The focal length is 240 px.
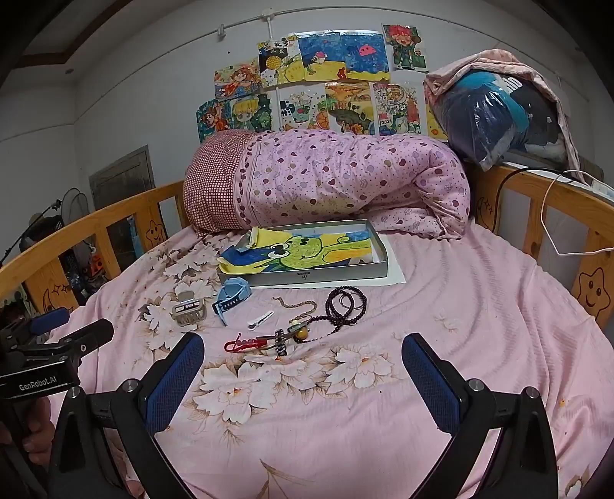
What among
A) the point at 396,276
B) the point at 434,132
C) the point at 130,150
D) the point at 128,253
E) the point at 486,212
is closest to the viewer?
the point at 396,276

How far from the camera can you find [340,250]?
0.575 m

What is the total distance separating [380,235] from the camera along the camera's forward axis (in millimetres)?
638

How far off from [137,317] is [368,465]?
48.3 cm

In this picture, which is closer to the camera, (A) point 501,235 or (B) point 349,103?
(A) point 501,235

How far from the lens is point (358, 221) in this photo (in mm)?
649

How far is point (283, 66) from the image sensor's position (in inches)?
39.56

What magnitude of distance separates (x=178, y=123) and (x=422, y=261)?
5.391 ft

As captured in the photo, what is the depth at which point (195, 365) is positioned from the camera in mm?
93

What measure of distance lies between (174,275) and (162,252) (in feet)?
0.491

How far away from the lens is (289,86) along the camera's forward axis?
3.523 feet

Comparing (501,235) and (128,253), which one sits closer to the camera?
(501,235)

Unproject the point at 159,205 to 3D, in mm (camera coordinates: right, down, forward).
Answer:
(-538, -232, 748)

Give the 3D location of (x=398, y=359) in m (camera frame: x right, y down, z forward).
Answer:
(0.121, 0.116, 0.266)

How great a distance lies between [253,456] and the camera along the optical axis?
6.84 inches

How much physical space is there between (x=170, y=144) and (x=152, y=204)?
3.088 feet

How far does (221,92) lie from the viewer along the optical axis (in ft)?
3.635

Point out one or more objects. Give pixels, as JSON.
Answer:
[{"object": "red bracelet", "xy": [246, 342]}]
